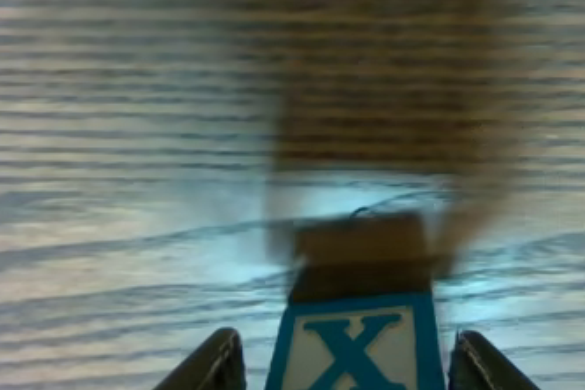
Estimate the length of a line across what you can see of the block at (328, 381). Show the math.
Actual span ≈ 2.9 cm
Endpoints: (267, 381), (443, 381)
Apparent span = 443 − 267 = 176 px
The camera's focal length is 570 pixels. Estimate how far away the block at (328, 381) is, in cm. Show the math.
Distance = focal length × actual span ÷ apparent span = 570 × 2.9 ÷ 176 = 9.4 cm
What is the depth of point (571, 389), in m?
0.119
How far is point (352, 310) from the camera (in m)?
0.108
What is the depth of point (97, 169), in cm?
10.4
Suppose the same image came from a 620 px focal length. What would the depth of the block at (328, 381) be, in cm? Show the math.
Distance = focal length × actual span ÷ apparent span = 620 × 2.9 ÷ 176 = 10.2 cm
